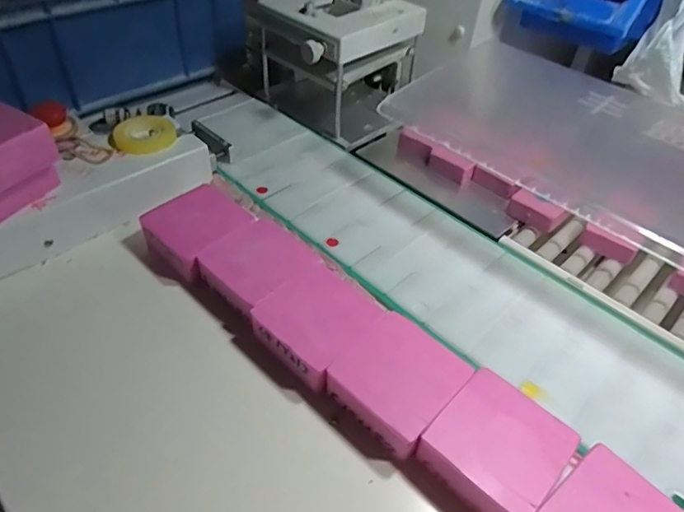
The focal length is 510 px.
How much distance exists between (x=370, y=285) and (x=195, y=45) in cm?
39.6

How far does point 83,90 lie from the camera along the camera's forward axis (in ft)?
1.825

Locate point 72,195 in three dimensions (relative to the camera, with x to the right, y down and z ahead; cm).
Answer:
(-21.1, -4.7, 39.5)

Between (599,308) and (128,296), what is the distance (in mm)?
394

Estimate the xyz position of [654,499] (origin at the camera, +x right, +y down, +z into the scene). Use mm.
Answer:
(165, 128, 266)

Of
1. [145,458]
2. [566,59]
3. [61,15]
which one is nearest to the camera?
[61,15]

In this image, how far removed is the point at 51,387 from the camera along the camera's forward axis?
0.444 m

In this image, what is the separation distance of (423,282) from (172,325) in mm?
262

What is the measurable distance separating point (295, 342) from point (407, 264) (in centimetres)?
12.8

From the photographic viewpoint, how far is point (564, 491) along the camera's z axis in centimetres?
26.7

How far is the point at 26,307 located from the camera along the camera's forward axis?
0.398 meters

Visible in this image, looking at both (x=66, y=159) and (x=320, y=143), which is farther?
(x=320, y=143)

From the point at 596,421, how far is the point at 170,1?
1.859 ft

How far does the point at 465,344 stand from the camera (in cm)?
36.4

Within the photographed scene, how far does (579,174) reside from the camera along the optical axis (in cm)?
46.8

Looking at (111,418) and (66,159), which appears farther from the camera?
(111,418)

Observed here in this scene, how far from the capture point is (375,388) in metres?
0.305

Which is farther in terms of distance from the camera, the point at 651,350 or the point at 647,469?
the point at 651,350

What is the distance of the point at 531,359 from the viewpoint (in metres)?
0.356

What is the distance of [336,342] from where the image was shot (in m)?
0.324

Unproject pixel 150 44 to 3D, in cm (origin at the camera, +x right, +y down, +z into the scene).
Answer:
(-21.5, -23.7, 56.7)

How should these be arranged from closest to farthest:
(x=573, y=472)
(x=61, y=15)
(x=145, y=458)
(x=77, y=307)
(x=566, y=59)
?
(x=573, y=472), (x=77, y=307), (x=61, y=15), (x=145, y=458), (x=566, y=59)

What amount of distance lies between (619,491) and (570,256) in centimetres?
21.9
